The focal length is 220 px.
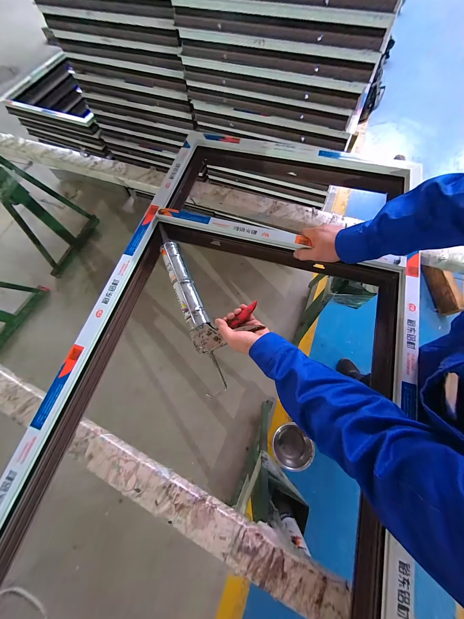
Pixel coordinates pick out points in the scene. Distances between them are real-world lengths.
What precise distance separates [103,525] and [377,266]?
173.4 centimetres

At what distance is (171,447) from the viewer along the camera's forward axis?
3.666 feet

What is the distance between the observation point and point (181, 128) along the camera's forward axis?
110.1cm

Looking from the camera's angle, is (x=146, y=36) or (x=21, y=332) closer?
(x=146, y=36)

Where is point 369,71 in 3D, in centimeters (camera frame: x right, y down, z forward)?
(40.6, -70.6, 64.9)

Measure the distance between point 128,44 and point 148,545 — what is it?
224.3 cm

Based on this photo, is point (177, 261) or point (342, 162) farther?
point (342, 162)

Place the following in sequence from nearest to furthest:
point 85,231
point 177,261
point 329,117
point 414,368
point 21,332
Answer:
point 414,368
point 177,261
point 329,117
point 21,332
point 85,231

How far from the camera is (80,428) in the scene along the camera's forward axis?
467mm

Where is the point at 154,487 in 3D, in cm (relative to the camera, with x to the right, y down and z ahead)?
(-14.8, 34.2, 42.1)

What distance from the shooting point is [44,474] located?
0.43m

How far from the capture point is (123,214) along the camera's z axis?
5.719 feet

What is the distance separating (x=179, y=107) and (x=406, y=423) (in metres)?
1.39

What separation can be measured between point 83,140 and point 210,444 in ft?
6.55

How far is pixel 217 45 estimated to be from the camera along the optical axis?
2.429ft

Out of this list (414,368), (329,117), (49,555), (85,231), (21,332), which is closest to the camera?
(414,368)

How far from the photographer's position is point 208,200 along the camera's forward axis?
2.205ft

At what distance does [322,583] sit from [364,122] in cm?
292.3

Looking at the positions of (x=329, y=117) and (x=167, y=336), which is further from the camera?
(x=167, y=336)

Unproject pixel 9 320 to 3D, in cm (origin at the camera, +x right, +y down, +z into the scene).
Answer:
(-142.1, 7.1, 139.8)

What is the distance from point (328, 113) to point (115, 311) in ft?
3.18

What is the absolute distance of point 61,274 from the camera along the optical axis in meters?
1.60

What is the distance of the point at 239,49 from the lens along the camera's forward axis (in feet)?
2.38
